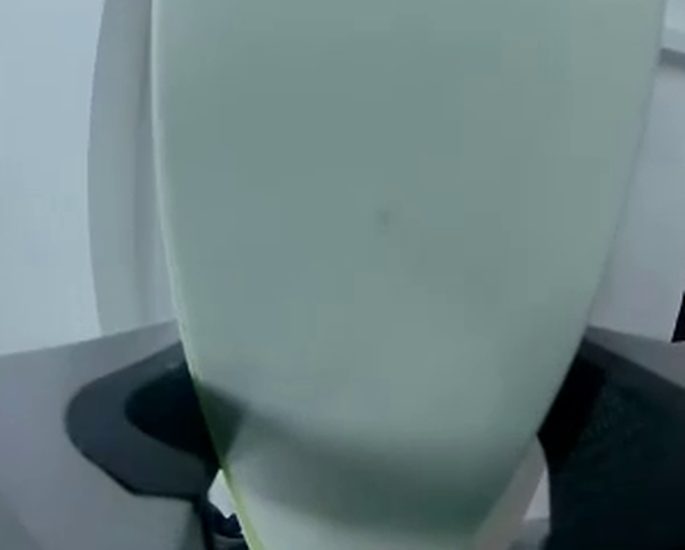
The camera is separated from the folder at pixel (x=394, y=189) by 5 cm.
In this image, the surface at (x=72, y=203) is behind the surface at (x=444, y=300) by roughly 69 cm.
Ranking the surface at (x=293, y=162) and the surface at (x=679, y=58) by depth, the farther comes out as the surface at (x=679, y=58).
Between the surface at (x=364, y=166) and the surface at (x=674, y=203), the greater distance from the camera belongs to the surface at (x=674, y=203).
The estimated depth of the surface at (x=247, y=231) from the camera is 6 cm.
